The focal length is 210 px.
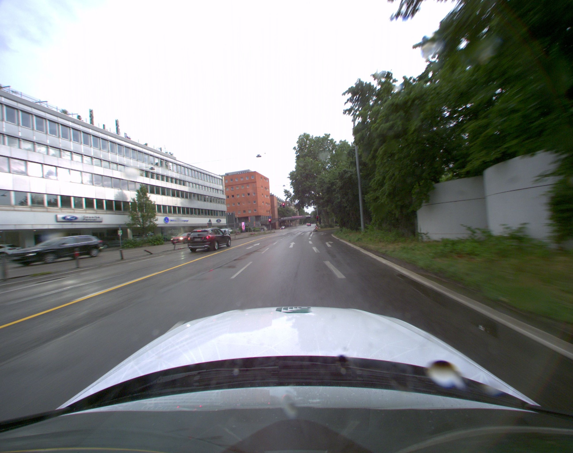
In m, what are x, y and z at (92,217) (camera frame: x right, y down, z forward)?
(-27.20, -1.02, 29.43)

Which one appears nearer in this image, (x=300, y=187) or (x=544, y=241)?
(x=544, y=241)

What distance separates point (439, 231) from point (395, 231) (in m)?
3.51

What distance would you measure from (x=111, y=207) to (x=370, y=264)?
45.6 m

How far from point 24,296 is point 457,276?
35.2 feet

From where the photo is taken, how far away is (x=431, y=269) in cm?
621

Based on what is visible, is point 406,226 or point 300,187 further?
point 300,187

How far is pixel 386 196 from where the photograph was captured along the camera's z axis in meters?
12.8

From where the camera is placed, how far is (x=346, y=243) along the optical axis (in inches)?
656

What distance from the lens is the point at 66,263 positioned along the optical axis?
1250 cm

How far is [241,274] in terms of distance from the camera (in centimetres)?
699

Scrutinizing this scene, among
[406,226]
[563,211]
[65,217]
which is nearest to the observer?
[563,211]

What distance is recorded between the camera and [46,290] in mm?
5976

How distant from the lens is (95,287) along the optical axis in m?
6.04

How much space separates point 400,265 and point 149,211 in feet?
120

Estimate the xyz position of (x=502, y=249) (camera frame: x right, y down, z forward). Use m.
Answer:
(5.70, 0.64, 5.76)

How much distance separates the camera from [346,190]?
2488 cm

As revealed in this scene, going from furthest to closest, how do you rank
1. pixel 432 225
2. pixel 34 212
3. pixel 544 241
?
pixel 34 212 → pixel 432 225 → pixel 544 241

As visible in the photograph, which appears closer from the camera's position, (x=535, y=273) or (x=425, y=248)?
(x=535, y=273)

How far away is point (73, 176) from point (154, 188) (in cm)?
1087

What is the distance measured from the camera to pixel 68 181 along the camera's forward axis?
106 ft

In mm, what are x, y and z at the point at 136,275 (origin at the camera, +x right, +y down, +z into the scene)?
(-5401, 1731, 7497)

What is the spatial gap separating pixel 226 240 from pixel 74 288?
11.6m
